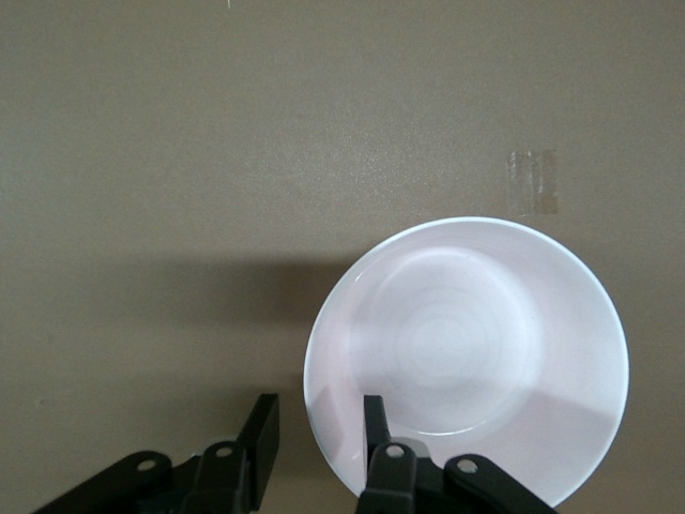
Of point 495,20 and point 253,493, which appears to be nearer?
point 253,493

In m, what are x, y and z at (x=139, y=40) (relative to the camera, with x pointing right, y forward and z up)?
(-0.089, 0.178, 0.096)

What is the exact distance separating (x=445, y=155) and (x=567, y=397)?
11.5 cm

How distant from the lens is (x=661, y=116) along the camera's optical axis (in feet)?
0.599

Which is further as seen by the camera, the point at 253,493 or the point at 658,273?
the point at 658,273

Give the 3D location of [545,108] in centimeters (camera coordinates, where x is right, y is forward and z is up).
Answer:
(8.8, 18.2, 6.8)

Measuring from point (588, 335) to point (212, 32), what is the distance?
7.91 inches

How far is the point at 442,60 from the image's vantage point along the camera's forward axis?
18.0cm

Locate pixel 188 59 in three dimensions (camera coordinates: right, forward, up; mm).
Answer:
(-68, 179, 88)

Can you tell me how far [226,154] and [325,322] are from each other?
8.6cm

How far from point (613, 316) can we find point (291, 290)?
0.424ft

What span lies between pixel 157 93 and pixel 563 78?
178 mm

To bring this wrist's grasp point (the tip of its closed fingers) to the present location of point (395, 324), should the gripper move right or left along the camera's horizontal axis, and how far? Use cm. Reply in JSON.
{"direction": "right", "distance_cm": 3.3}

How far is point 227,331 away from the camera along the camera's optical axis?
191 millimetres

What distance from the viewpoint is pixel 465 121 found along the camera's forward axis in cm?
18.2

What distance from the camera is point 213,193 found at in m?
0.185

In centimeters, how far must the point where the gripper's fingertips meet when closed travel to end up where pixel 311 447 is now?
4.2

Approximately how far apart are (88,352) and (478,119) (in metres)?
0.208

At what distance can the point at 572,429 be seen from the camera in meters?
0.167

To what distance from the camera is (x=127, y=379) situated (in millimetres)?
193

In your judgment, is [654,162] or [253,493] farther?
[654,162]

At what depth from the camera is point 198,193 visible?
0.185 m

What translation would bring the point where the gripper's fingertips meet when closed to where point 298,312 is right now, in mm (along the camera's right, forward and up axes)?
(-12, 26, 39)

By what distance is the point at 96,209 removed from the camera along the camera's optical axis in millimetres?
185

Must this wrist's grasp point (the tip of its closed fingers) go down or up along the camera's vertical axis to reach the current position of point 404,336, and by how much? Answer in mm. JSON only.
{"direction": "up", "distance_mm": 28}
